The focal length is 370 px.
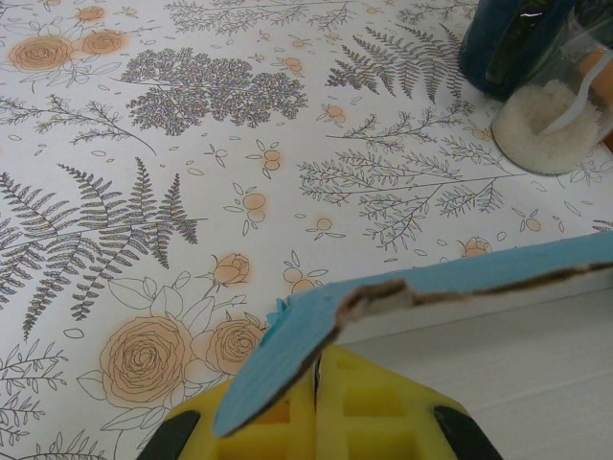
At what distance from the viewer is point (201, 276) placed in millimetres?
192

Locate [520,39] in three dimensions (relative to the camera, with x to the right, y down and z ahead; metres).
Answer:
(0.127, -0.115, 0.222)

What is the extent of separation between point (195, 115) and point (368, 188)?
12.5 centimetres

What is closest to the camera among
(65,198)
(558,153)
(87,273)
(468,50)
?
(87,273)

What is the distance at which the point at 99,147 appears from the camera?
0.228 metres

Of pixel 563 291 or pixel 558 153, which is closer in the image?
pixel 563 291

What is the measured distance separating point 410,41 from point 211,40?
0.548 ft

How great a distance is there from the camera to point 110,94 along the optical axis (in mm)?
251

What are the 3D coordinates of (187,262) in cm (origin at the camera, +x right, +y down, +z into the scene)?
(-6.4, 1.7, 19.5)

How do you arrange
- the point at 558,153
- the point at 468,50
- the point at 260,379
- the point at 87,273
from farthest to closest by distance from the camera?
the point at 468,50 → the point at 558,153 → the point at 87,273 → the point at 260,379

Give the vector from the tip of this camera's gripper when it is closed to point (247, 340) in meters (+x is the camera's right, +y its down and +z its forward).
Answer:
(-0.032, 0.018, 0.085)

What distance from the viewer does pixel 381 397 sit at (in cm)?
7.1

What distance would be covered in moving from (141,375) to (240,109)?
175 mm

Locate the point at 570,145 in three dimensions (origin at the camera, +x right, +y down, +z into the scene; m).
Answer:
(0.162, -0.053, 0.229)

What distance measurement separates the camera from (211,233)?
0.205 m

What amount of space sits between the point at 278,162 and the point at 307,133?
1.29 inches

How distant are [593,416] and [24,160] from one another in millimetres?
331

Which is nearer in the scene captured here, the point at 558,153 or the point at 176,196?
the point at 176,196

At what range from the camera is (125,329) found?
0.175 meters

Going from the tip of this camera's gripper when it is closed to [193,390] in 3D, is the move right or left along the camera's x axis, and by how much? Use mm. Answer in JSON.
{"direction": "left", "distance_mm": 53}

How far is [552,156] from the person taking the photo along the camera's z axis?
0.785ft

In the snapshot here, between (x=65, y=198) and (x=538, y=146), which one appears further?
(x=538, y=146)

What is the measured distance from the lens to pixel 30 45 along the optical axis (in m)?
0.267

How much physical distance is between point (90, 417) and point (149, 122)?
0.567 ft

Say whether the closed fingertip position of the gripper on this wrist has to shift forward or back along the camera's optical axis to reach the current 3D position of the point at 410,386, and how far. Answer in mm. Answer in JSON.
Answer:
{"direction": "back", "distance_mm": 23}

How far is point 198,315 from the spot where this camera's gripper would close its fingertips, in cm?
10.5

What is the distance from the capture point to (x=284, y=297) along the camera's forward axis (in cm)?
19.2
